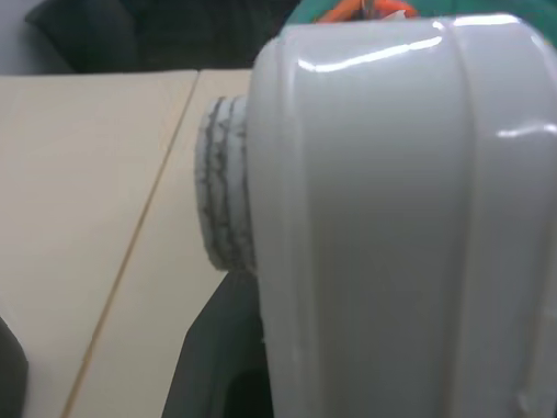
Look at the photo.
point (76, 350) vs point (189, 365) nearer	point (189, 365)
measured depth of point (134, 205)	449 mm
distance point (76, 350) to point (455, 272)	340 mm
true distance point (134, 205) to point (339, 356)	417 mm
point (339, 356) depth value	63 mm
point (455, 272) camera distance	59 mm
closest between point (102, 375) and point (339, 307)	point (339, 307)
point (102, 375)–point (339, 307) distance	310 mm
